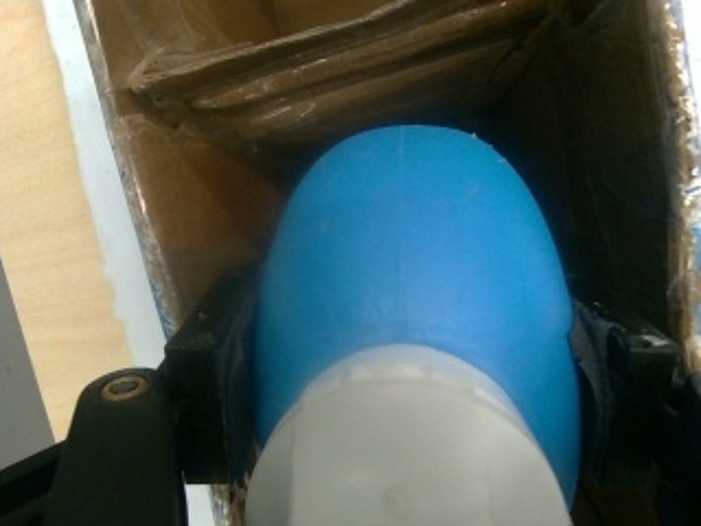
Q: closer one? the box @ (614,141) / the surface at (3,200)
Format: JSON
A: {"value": "box @ (614,141)"}
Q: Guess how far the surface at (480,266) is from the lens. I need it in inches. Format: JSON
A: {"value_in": 3.0}
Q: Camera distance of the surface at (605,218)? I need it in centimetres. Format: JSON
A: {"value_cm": 10.2}
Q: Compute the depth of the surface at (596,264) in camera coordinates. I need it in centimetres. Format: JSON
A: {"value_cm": 9.6}
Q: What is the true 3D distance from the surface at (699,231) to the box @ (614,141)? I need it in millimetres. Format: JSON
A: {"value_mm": 27}
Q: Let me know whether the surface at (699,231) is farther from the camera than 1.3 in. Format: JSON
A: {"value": true}
